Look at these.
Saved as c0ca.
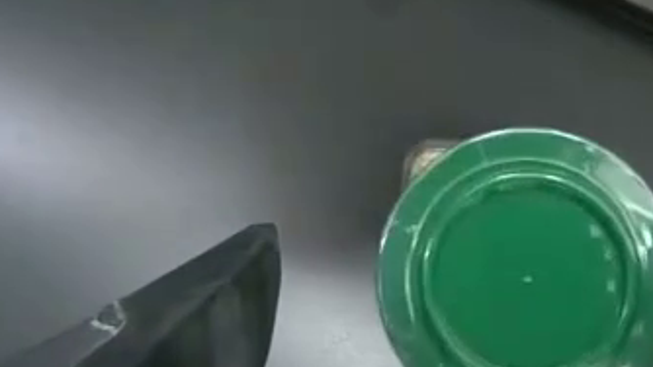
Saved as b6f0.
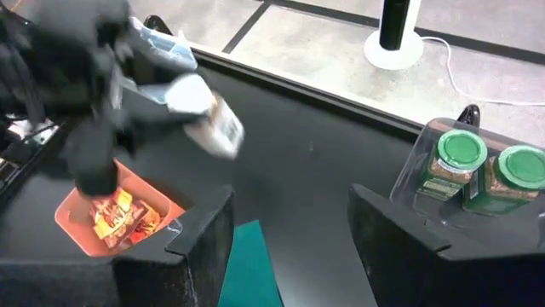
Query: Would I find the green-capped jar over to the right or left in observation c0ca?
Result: Right
